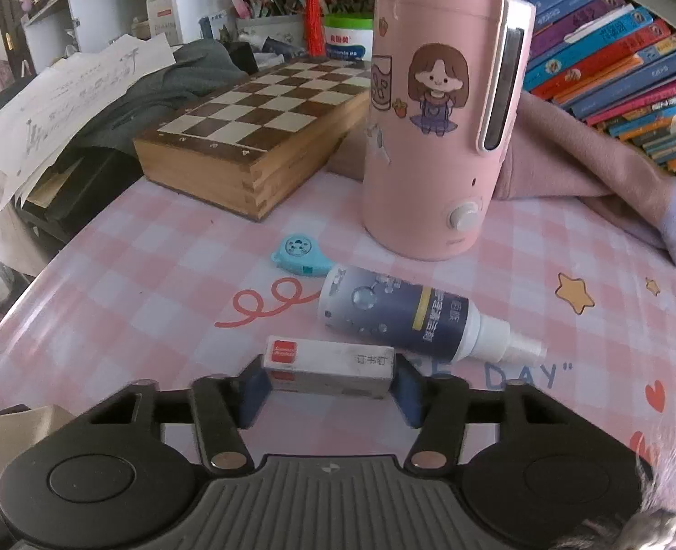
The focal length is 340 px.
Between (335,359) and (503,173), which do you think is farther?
(503,173)

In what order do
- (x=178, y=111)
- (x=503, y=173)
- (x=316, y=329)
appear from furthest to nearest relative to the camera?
(x=178, y=111)
(x=503, y=173)
(x=316, y=329)

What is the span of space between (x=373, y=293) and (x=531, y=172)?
200mm

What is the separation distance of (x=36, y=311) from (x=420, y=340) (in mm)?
272

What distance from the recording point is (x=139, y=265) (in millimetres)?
212

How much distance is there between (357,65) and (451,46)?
29.0 centimetres

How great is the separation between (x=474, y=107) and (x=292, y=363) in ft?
0.440

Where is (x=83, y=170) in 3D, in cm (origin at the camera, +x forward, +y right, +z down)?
(27.2, -26.8, -11.3)

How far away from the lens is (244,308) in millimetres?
191

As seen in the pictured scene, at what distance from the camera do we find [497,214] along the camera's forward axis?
9.74 inches

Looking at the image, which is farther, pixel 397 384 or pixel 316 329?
pixel 316 329

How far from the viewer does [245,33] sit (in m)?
0.462

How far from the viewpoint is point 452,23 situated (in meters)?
0.107

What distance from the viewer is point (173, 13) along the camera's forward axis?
404mm

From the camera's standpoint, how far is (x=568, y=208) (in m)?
0.259

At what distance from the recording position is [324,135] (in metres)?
0.262

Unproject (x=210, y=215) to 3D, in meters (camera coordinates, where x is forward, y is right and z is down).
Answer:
(0.243, -0.097, -0.045)

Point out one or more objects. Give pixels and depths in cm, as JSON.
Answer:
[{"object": "tall pink appliance", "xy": [440, 128], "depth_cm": 14.5}, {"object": "dark blue spray bottle", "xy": [398, 314], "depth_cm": 15.4}, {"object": "wooden chessboard box", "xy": [258, 132], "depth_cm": 22.9}, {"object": "small light-blue gadget", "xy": [301, 254], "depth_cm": 20.1}, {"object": "pink cloth", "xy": [589, 159], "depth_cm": 23.1}, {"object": "small white staple box", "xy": [328, 364], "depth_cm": 11.9}]
